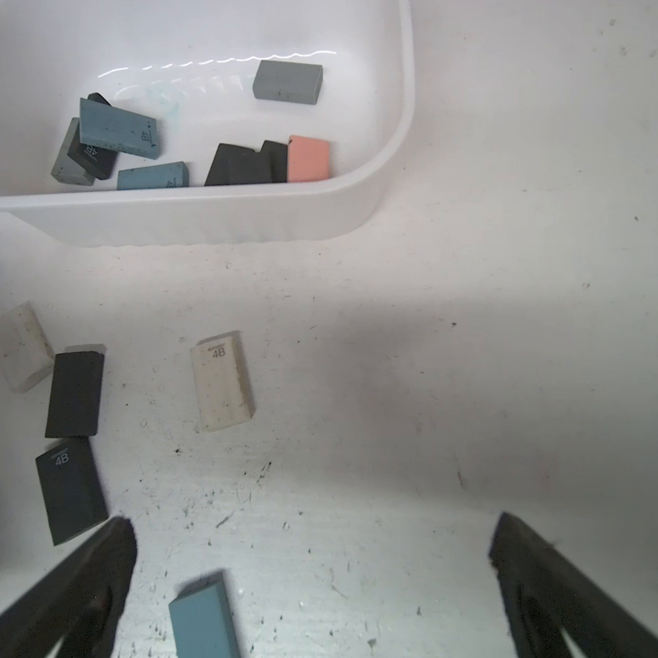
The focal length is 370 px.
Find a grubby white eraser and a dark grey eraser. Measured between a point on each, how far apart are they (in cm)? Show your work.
Grubby white eraser: at (223, 398), depth ~ 19.8 cm
Dark grey eraser: at (285, 80), depth ~ 25.5 cm
Offset in the image plane ~ 19.7 cm
Depth offset = 25.5 - 19.8 = 5.7 cm
Straight-line distance = sqrt(offset in the image plane**2 + depth offset**2) = sqrt(19.7**2 + 5.7**2) = 20.5 cm
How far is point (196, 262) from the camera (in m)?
0.23
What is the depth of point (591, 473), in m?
0.18
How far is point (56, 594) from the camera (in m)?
0.07
